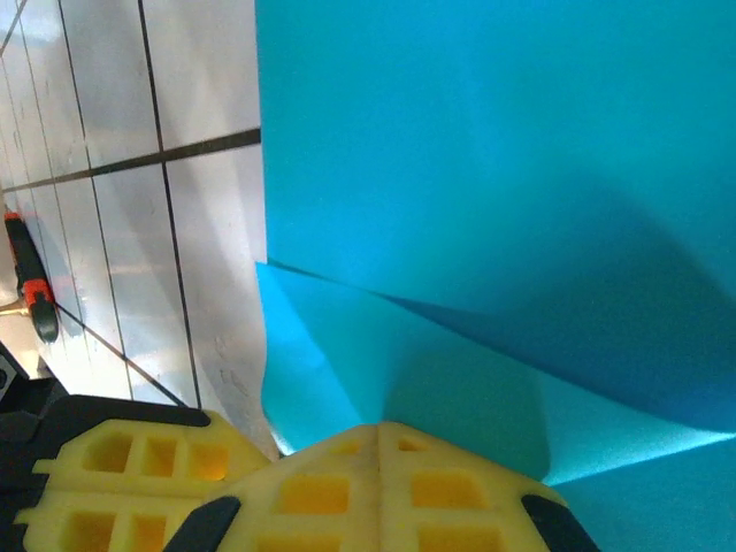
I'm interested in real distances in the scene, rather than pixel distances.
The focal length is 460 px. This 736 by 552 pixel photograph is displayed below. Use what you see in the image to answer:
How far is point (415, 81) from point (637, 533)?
7.3 centimetres

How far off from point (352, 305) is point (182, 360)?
116mm

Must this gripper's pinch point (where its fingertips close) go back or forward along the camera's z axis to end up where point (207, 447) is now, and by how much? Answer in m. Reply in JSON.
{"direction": "forward", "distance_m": 0.029}

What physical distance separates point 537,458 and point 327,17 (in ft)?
0.275

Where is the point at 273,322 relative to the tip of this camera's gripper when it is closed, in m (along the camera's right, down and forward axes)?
(-0.027, -0.023, 0.026)

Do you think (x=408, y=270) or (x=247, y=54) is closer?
(x=408, y=270)

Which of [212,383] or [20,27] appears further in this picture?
[20,27]

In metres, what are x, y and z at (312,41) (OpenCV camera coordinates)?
(-0.011, -0.046, 0.087)

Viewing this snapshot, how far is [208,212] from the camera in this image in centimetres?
13.8

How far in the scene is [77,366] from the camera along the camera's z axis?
1.221ft

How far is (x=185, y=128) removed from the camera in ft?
0.454

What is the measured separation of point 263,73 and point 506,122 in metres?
0.063

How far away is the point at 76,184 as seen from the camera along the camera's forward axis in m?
0.255

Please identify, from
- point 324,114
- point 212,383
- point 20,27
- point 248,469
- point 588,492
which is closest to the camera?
point 588,492

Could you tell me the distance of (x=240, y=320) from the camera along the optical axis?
13.6 cm

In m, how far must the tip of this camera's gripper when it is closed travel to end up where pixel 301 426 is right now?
0.032

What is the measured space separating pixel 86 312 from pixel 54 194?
0.274 ft

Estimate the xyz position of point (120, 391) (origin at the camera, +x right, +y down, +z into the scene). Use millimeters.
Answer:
(-150, 67, 274)

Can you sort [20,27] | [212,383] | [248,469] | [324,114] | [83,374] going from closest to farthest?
[324,114], [248,469], [212,383], [20,27], [83,374]

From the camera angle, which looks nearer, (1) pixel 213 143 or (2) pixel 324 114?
(2) pixel 324 114

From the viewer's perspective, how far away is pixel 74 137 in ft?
0.783

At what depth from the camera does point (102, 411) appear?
12.0 centimetres

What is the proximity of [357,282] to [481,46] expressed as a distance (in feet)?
0.154

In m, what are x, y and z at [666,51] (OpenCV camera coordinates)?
(0.032, -0.025, 0.049)

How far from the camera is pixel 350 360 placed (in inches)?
3.85

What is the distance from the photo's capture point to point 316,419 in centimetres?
11.2

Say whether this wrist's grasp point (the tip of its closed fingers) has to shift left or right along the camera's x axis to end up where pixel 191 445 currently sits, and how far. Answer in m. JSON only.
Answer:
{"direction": "left", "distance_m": 0.049}
